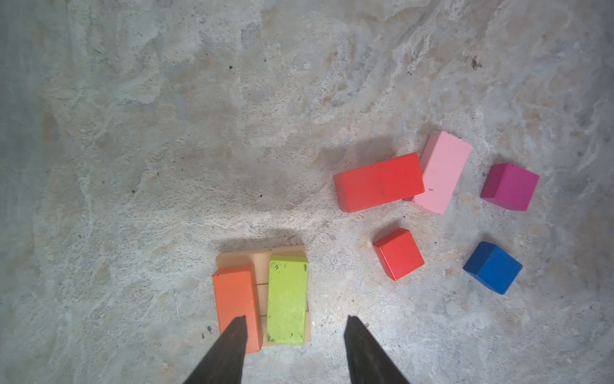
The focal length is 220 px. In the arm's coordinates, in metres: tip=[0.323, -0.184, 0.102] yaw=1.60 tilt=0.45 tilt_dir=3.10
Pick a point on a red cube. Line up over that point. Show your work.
Red cube: pixel (398, 254)
Going straight down, the gripper lands at: (293, 274)
Error right in the picture: about 0.087 m
Error up in the picture: about 0.009 m
Picture right, in the arm's axes = (cos(yaw), sin(yaw)) = (cos(1.60), sin(1.60)) = (-0.029, 1.000)
Picture up, in the arm's axes = (-sin(yaw), cos(yaw)) = (-1.000, -0.029)
Move = error right * picture right + error up * picture up = 0.087 * (-0.029, 1.000) + 0.009 * (-1.000, -0.029) = (-0.012, 0.087) m
Target = tip + move = (0.323, -0.184) + (-0.012, 0.087) = (0.311, -0.097) m
Distance to move = sqrt((-0.012)^2 + 0.087^2) = 0.088 m
Lined up already (within 0.02 m)? 0.088 >= 0.02, so no
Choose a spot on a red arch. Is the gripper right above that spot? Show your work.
Red arch: pixel (378, 181)
Going straight down, the gripper lands at: (293, 274)
Error right in the picture: about 0.063 m
Error up in the picture: about 0.064 m
Picture right, in the arm's axes = (cos(yaw), sin(yaw)) = (cos(1.60), sin(1.60)) = (-0.029, 1.000)
Picture up, in the arm's axes = (-sin(yaw), cos(yaw)) = (-1.000, -0.029)
Move = error right * picture right + error up * picture up = 0.063 * (-0.029, 1.000) + 0.064 * (-1.000, -0.029) = (-0.066, 0.061) m
Target = tip + move = (0.323, -0.184) + (-0.066, 0.061) = (0.257, -0.123) m
Distance to move = sqrt((-0.066)^2 + 0.061^2) = 0.090 m
Lined up (within 0.02 m)? 0.090 >= 0.02, so no
